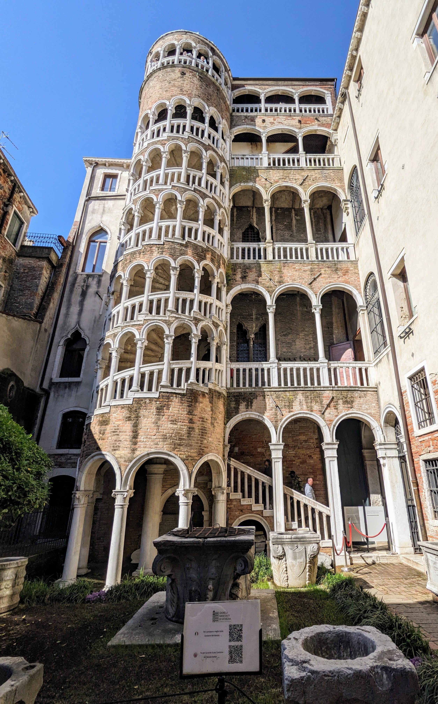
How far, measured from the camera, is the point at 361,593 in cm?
749

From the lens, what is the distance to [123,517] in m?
10.5

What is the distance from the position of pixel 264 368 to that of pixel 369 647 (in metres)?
10.6

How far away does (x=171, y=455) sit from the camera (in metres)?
10.8

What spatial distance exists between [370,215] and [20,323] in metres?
14.6

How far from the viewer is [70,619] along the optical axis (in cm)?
744

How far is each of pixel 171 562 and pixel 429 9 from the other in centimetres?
1450

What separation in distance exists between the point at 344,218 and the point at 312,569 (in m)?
14.8

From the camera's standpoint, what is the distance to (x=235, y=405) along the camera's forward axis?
13.7m

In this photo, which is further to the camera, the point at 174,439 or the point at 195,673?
the point at 174,439

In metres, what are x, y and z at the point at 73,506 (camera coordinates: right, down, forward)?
(-4.46, 4.75, 11.35)

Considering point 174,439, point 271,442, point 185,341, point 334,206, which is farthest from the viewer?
point 334,206

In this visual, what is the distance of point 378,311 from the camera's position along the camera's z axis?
13.7m

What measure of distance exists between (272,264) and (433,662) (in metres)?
13.9

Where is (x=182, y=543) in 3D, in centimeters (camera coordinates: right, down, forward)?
(-62, 325, 630)

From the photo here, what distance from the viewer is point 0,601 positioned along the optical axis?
311 inches

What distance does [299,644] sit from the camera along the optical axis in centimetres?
386

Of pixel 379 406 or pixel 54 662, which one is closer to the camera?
pixel 54 662

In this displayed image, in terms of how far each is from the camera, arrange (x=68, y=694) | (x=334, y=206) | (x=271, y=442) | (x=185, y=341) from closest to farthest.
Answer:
(x=68, y=694) < (x=271, y=442) < (x=185, y=341) < (x=334, y=206)

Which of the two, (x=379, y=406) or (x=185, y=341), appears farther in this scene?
(x=185, y=341)

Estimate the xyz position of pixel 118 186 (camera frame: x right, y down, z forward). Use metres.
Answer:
(-5.65, -9.28, 20.75)

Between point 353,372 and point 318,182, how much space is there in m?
9.83

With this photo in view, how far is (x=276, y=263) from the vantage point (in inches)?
636
